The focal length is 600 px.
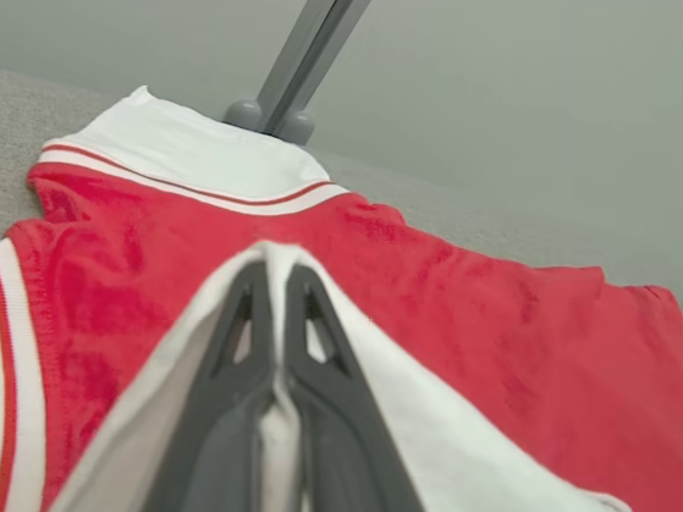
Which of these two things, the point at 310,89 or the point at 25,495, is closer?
the point at 25,495

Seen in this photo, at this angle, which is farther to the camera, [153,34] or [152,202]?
[153,34]

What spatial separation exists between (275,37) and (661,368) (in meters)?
0.425

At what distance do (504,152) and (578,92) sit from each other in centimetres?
11.6

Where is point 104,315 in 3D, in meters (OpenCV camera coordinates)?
(-0.079, 0.020, 0.197)

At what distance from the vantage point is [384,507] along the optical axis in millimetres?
67

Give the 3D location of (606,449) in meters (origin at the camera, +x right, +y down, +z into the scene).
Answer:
(0.119, 0.087, 0.292)

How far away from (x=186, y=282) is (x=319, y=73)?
45.7cm

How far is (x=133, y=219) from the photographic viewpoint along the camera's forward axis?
0.768 feet

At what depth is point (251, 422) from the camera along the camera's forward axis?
0.245 feet

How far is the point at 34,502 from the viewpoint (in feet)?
0.513

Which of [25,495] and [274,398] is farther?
[25,495]

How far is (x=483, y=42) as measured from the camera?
657 mm

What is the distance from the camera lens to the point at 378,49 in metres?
0.626

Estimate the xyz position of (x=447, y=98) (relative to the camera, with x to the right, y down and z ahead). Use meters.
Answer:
(0.123, -0.185, 0.708)

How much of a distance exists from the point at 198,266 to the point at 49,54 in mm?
382

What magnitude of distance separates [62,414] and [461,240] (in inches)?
9.99

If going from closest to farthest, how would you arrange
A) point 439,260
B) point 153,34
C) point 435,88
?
point 439,260 → point 153,34 → point 435,88

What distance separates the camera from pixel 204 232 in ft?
0.819

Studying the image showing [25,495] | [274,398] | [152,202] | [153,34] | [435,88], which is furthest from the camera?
[435,88]

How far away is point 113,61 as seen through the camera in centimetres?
52.7

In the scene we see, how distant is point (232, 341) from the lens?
89mm

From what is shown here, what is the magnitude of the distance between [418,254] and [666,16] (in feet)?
1.906
